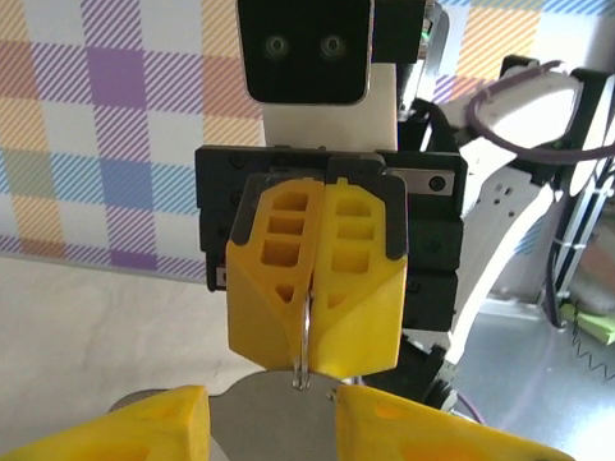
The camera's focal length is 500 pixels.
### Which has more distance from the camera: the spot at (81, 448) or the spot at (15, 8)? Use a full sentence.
In this photo, of the spot at (15, 8) and the spot at (81, 448), the more distant one is the spot at (15, 8).

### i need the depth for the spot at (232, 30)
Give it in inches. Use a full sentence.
Relative to the camera, the spot at (232, 30) sits at a depth of 26.9 inches.

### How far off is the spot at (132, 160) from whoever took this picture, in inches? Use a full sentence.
Along the camera's viewing axis, the spot at (132, 160) is 31.2 inches out.

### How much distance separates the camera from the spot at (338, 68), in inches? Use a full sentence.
The camera sees the spot at (338, 68) at a depth of 6.4 inches.

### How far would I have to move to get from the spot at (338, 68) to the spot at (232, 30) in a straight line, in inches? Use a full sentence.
A straight line from the spot at (338, 68) to the spot at (232, 30) would be 22.7 inches long.

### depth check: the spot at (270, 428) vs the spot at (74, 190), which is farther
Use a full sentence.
Checking the spot at (270, 428) against the spot at (74, 190), the farther from the camera turns out to be the spot at (74, 190).

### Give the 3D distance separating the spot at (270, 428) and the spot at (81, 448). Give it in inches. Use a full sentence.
The straight-line distance between the spot at (270, 428) and the spot at (81, 448) is 2.7 inches.

